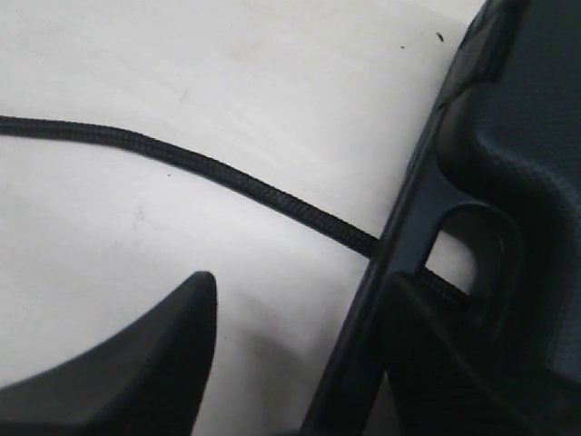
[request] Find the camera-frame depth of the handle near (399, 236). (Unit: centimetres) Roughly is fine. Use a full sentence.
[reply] The handle near (399, 236) sits 13cm from the camera.
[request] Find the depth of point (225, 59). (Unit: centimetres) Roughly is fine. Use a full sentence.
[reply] Point (225, 59) sits 18cm from the camera.
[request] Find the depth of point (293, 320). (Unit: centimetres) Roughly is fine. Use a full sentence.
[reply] Point (293, 320) sits 16cm from the camera.
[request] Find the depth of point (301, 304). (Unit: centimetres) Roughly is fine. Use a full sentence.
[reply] Point (301, 304) sits 16cm from the camera.
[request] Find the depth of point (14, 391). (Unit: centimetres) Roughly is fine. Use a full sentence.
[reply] Point (14, 391) sits 6cm from the camera.
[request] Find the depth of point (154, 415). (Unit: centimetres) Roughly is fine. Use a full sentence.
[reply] Point (154, 415) sits 7cm from the camera.
